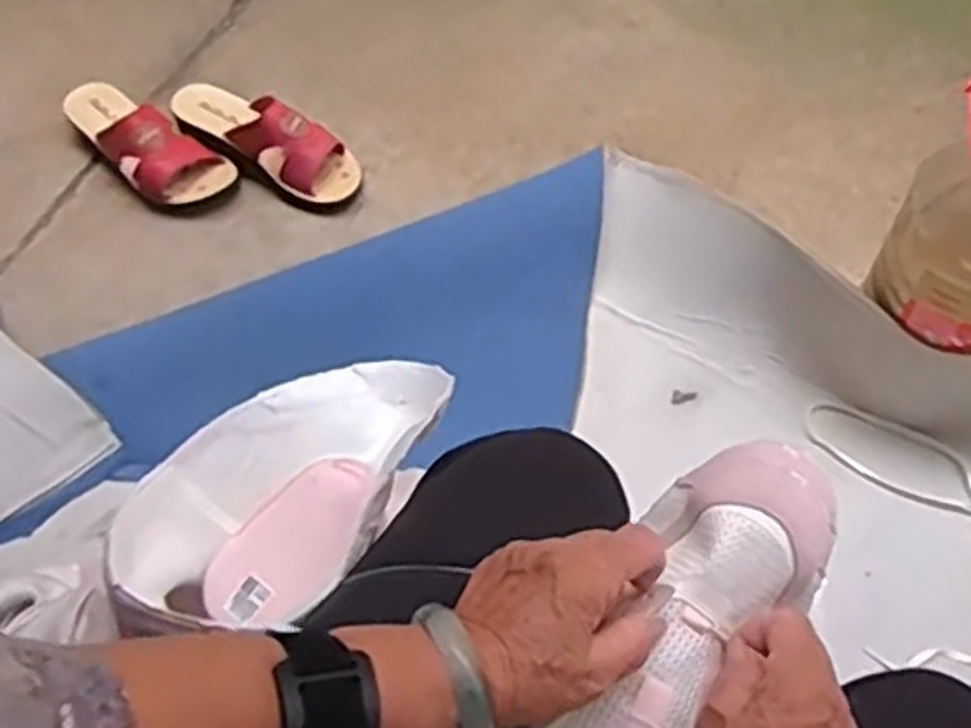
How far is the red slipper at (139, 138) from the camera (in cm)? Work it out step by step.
Opposite edges: (68, 92), (212, 198)
True size parallel to the image plane: about 19.9 cm
Size in the image = sqrt((212 - 68)^2 + (198 - 92)^2) = 179 px
Focal length: about 1000 px
Distance = focal length * true size / size in the image = 1000 * 19.9 / 179 = 111.2 cm
